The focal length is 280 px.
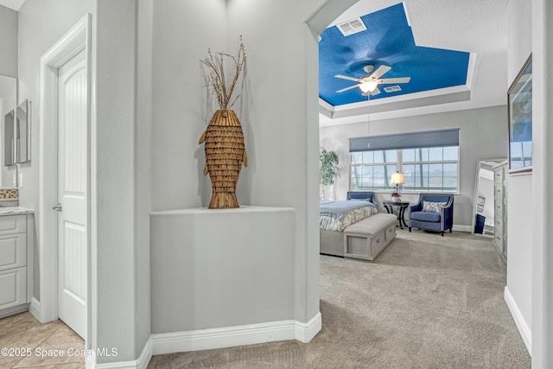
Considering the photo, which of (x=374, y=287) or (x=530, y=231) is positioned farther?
(x=374, y=287)

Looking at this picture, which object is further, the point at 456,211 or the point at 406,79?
the point at 456,211

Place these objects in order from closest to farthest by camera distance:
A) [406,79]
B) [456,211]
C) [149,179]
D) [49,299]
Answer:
1. [149,179]
2. [49,299]
3. [406,79]
4. [456,211]

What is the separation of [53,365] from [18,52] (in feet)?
8.97

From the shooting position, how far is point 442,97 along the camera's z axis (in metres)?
5.96

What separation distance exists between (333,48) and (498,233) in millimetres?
3862

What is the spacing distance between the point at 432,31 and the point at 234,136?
9.15 feet

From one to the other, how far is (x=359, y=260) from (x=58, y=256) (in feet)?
11.1

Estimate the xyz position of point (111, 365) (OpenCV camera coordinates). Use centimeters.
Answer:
(-91, 99, 154)

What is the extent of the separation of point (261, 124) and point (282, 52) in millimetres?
539

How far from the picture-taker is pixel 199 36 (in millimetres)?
2162

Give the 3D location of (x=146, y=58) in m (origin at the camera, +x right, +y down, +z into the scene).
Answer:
(-0.79, -0.76, 1.69)

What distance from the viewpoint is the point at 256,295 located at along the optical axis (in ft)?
6.34

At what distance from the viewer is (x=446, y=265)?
3695 mm

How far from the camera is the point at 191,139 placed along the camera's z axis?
6.90 feet

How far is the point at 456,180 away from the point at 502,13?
4.26m

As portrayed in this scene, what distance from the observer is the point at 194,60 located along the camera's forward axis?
213cm

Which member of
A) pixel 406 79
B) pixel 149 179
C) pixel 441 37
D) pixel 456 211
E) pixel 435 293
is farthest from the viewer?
pixel 456 211

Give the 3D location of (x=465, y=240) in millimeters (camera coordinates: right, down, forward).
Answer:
(3476, 1034, 5156)

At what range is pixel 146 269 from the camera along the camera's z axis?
67.4 inches

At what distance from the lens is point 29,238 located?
2395 millimetres

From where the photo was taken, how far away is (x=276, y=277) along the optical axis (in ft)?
6.45
